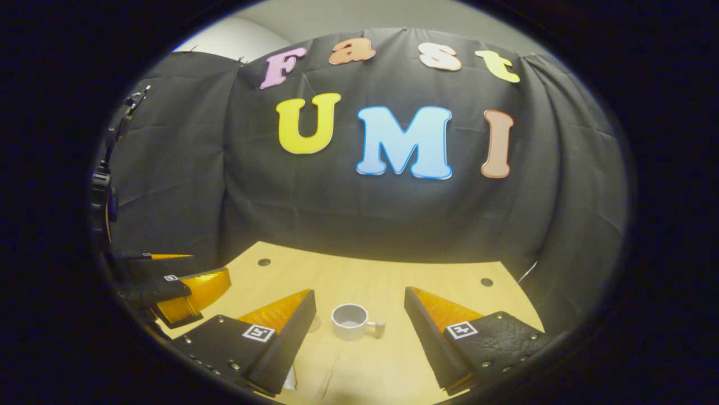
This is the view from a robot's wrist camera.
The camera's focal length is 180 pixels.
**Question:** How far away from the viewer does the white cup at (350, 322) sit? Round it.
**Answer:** roughly 37 cm

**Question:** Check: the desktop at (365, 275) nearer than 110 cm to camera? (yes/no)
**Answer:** yes

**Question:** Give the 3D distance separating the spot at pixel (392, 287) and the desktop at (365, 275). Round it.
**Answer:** roughly 11 cm

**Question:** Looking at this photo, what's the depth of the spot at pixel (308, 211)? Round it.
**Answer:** roughly 82 cm

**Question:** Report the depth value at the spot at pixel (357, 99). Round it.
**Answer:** roughly 64 cm

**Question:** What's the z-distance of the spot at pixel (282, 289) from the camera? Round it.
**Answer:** roughly 49 cm

